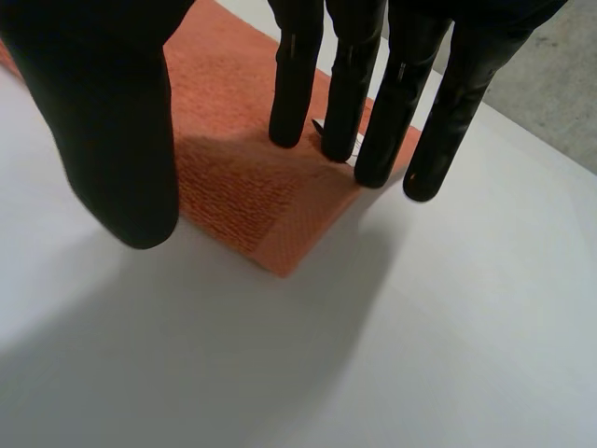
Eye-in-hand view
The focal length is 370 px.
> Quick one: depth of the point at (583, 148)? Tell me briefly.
55.6 cm from the camera.
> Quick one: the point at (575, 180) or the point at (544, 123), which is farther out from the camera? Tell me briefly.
The point at (544, 123), I'd say.
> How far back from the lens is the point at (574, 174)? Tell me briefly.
Depth: 49.4 cm.
